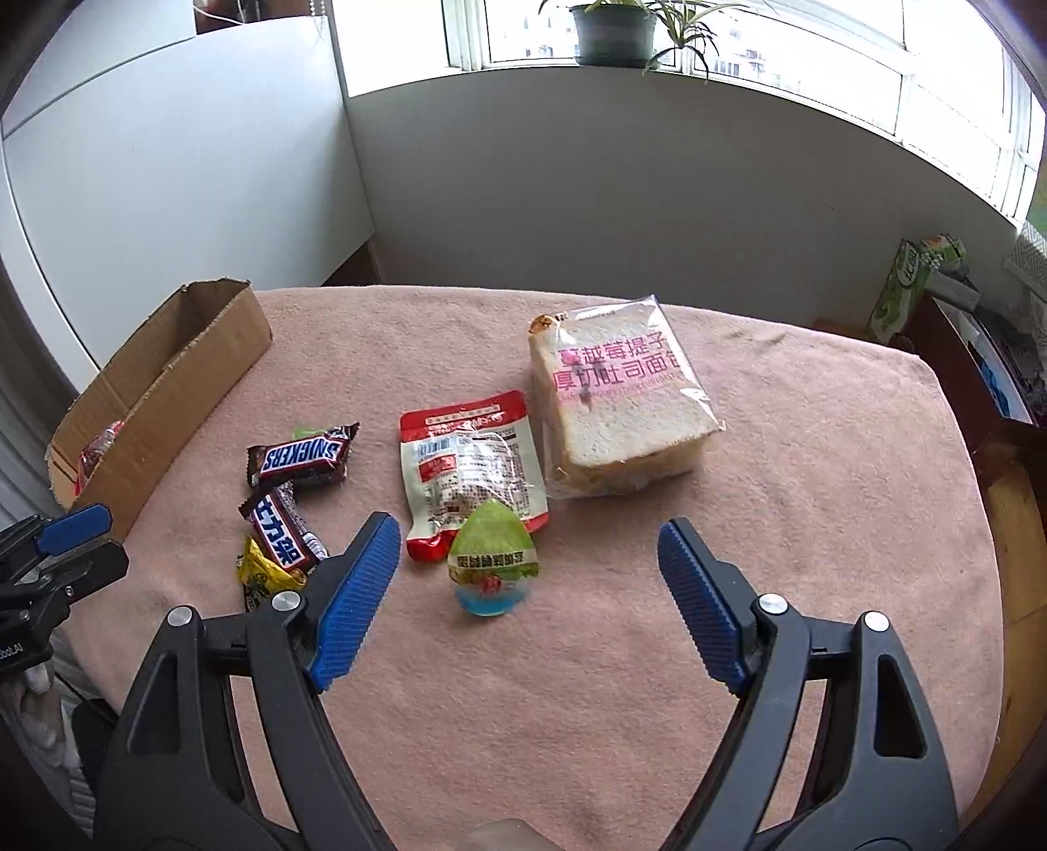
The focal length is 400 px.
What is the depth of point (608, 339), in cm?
22.7
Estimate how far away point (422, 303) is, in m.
0.335
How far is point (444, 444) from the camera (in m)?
0.224
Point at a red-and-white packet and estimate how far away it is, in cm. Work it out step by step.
Location: (463, 456)
Endpoints: (406, 490), (538, 463)
Size in the image = √((538 - 406)² + (490 - 463)²) = 135 px
Physical size ≈ 7.3 cm
Depth = focal length · physical size / size in the image = 400 · 7.3 / 135 = 21.6 cm
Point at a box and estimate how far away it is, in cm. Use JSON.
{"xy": [187, 355], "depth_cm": 22.9}
